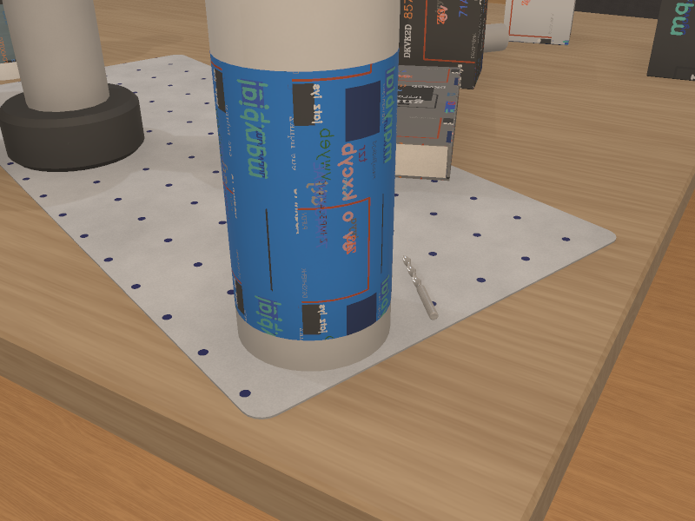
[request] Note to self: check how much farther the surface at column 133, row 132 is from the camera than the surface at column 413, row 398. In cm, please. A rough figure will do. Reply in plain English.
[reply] The surface at column 133, row 132 sits 21 cm further back.
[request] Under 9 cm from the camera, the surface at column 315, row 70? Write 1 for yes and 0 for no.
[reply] 0
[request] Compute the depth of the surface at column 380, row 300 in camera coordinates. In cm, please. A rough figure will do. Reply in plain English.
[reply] Approximately 28 cm.
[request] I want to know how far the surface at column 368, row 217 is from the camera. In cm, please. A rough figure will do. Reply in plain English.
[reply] Close to 26 cm.
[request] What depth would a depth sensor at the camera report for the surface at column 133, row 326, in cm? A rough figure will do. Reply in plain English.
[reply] Roughly 31 cm.
